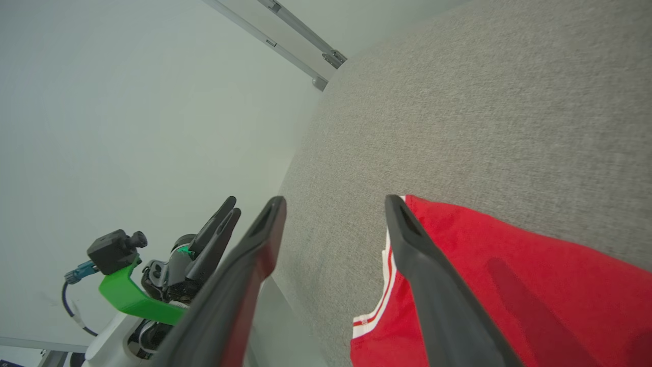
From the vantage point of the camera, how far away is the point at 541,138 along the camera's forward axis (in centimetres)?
17.1

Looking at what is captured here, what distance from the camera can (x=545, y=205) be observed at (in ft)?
0.513

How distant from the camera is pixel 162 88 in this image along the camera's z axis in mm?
644

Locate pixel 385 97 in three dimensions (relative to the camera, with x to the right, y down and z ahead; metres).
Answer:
(0.084, -0.117, 0.346)

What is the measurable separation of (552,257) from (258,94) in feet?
2.492

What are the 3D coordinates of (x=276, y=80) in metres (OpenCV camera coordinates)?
(-0.147, -0.310, 0.767)

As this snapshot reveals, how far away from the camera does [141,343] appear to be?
28.0 cm

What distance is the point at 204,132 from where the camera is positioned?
0.699 meters

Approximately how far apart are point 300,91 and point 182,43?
34.1 centimetres

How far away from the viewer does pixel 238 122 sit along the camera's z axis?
2.421ft

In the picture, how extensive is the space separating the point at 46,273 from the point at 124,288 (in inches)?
23.43

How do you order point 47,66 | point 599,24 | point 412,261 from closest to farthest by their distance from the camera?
point 412,261 → point 599,24 → point 47,66

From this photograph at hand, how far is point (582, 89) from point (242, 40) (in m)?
0.760

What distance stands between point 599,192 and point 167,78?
81.1 cm

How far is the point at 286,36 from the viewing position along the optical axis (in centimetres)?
75.6

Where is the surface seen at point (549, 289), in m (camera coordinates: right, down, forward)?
(0.125, 0.060, 0.135)

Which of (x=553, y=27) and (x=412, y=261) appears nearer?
(x=412, y=261)

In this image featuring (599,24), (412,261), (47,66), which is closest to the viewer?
(412,261)

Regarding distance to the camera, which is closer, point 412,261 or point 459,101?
point 412,261

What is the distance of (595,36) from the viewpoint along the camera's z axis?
163mm

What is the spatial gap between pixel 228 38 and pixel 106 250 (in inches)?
25.14

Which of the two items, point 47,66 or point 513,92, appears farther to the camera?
point 47,66

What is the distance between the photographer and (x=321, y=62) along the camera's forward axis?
2.671 ft
